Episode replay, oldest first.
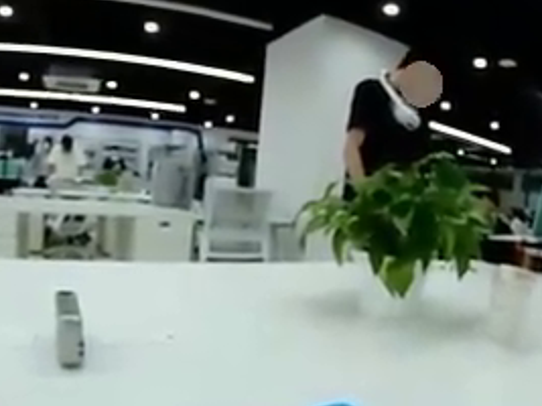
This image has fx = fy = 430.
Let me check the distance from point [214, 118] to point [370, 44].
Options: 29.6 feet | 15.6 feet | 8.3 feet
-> 8.3 feet
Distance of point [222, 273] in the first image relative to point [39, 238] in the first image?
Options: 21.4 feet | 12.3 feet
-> 12.3 feet
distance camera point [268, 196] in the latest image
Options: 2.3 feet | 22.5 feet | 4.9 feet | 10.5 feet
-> 10.5 feet
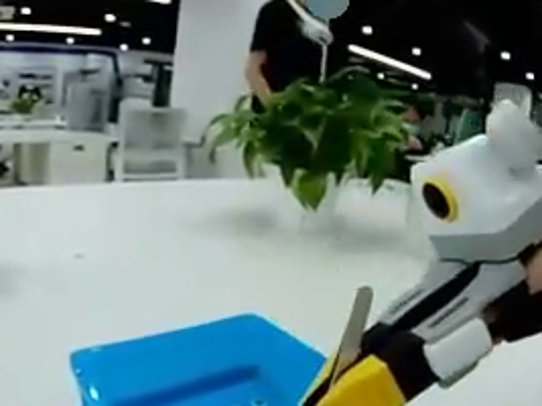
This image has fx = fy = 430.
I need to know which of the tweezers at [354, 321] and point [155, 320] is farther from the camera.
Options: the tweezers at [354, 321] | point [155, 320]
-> point [155, 320]
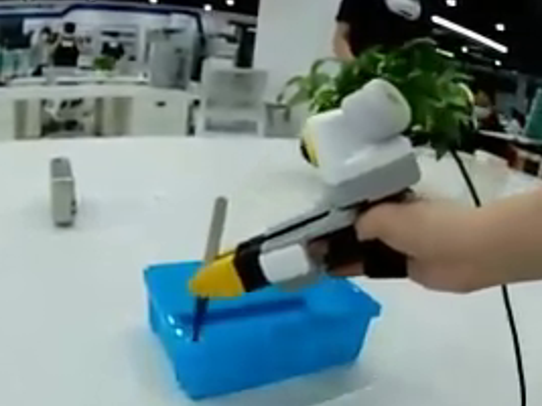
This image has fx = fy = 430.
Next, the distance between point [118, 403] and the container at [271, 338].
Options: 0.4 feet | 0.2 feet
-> 0.4 feet
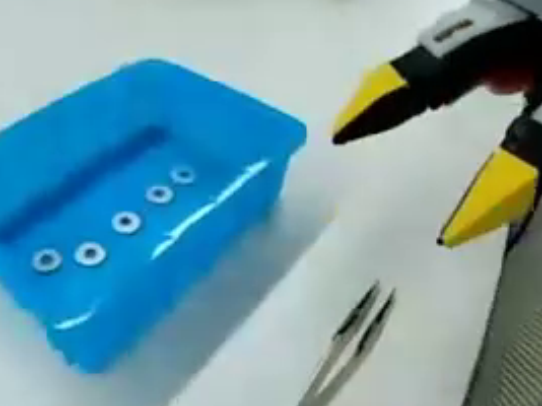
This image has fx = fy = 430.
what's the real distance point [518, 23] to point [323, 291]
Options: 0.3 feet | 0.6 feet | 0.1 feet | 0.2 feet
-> 0.6 feet
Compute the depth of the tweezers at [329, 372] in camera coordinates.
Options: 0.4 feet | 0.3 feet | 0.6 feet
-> 0.6 feet
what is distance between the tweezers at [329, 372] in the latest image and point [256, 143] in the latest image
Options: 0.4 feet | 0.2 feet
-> 0.4 feet
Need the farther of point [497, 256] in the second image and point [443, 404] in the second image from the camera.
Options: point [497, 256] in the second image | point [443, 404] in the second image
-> point [443, 404] in the second image
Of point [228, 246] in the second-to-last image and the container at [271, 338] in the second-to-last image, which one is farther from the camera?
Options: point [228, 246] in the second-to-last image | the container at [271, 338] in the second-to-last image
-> point [228, 246] in the second-to-last image
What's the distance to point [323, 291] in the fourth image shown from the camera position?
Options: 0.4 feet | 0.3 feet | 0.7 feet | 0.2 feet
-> 0.7 feet
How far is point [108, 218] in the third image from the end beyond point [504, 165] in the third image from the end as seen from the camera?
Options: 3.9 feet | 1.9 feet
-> 1.9 feet
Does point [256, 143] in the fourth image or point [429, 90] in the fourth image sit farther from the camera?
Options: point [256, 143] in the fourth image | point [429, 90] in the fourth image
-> point [256, 143] in the fourth image
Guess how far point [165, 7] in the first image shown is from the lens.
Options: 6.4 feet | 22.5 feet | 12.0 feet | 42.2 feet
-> 12.0 feet
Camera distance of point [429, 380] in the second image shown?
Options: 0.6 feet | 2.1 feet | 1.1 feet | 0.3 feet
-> 0.6 feet
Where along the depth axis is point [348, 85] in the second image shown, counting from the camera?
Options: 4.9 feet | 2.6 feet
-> 2.6 feet
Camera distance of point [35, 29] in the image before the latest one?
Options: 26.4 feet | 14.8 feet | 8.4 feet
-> 14.8 feet
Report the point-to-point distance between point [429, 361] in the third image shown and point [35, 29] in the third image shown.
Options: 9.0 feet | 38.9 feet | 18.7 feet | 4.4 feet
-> 18.7 feet
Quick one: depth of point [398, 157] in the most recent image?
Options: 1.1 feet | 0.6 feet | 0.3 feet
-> 1.1 feet
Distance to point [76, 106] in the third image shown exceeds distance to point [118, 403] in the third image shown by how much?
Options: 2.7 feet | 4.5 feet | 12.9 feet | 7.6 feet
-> 12.9 feet
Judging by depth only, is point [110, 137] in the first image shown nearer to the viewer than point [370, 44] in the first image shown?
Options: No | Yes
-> No
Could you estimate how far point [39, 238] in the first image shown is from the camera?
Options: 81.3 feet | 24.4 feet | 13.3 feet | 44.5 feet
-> 13.3 feet
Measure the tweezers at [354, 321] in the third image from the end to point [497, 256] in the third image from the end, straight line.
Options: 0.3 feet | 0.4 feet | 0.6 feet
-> 0.3 feet
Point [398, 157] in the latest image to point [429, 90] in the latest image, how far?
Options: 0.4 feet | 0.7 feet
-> 0.4 feet
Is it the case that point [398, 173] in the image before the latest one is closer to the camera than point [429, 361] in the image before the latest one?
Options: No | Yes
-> Yes
